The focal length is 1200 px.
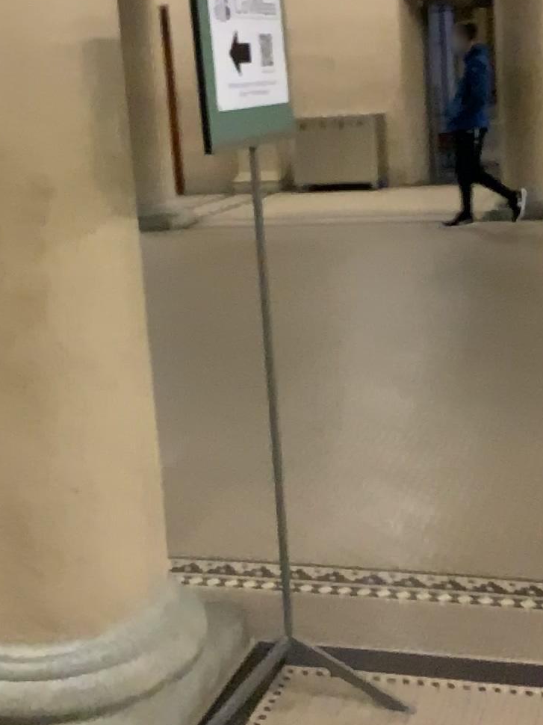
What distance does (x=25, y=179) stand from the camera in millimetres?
2704

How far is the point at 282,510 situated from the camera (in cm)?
452

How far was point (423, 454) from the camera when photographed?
493 centimetres

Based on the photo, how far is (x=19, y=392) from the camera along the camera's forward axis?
282 centimetres

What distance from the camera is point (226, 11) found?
2680mm

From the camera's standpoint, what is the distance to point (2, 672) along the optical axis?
9.73 ft

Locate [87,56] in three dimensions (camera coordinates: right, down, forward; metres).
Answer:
(-0.43, -0.70, 2.72)

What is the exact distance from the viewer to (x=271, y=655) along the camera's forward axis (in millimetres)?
3382

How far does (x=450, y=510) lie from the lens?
4.32 meters

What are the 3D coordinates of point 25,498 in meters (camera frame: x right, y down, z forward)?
(-0.58, 0.32, 2.89)

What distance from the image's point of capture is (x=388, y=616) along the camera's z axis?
11.7 ft
